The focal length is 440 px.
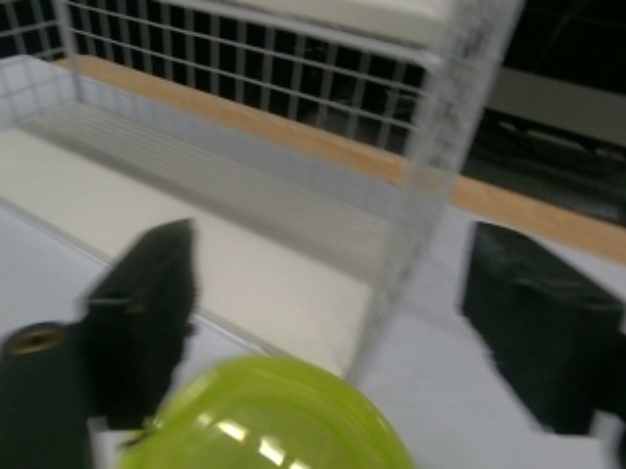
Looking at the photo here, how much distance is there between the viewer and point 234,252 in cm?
31.3

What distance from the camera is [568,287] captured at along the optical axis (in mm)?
73

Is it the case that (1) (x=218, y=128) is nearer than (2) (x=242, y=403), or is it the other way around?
(2) (x=242, y=403)

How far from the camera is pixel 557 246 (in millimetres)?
386

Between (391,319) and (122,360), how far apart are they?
25.0cm

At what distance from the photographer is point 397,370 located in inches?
10.64

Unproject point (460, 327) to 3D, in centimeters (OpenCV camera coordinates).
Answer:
(9.8, 6.2, 30.1)

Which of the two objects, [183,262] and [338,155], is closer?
[183,262]

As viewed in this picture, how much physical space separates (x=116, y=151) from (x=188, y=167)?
0.236ft

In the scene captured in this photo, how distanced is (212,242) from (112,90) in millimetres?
336

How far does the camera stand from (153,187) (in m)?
0.36

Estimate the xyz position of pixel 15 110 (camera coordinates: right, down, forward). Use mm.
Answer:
(-330, -138, 466)

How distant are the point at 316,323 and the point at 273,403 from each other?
0.293ft

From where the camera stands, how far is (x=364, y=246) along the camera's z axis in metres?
0.33

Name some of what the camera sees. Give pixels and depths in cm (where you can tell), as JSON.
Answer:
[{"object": "wire rack", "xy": [454, 128]}, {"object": "green-lidded tub", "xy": [267, 419], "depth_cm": 18.3}]

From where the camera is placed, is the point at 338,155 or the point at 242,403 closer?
the point at 242,403

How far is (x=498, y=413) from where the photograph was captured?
25.7 cm

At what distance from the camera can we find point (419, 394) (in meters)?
0.26
